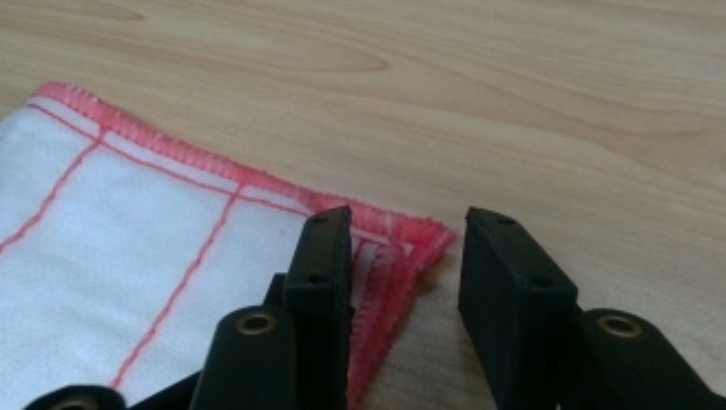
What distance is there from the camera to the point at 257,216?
5.10 inches

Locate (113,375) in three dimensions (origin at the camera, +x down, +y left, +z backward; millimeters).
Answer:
(40, 59, -111)

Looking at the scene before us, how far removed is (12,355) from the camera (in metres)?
0.116

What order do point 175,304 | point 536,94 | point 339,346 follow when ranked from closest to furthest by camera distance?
1. point 339,346
2. point 175,304
3. point 536,94

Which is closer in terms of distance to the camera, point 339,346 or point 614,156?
point 339,346

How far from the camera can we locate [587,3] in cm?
16.6

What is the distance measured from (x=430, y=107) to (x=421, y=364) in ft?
0.253

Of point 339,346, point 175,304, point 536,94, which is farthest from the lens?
point 536,94

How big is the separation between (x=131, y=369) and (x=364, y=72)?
4.29 inches

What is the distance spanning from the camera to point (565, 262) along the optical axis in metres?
0.118

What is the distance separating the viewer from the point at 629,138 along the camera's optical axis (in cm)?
13.5

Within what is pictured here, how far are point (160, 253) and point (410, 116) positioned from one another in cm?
8.1

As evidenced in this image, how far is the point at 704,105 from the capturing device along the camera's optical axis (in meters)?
0.139

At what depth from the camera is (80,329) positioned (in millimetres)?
119

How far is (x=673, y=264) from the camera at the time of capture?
0.377ft

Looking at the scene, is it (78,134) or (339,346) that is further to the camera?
(78,134)

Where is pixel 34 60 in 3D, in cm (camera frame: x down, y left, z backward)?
(-5.2, 12.0, -17.6)

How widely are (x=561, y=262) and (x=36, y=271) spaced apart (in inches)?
5.41

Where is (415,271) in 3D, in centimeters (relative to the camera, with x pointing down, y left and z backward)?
(1.5, -1.2, -10.7)

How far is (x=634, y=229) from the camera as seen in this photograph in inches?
4.75

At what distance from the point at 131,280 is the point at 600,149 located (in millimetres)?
132

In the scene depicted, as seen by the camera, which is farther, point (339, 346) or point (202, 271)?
point (202, 271)

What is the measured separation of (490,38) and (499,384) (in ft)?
0.395
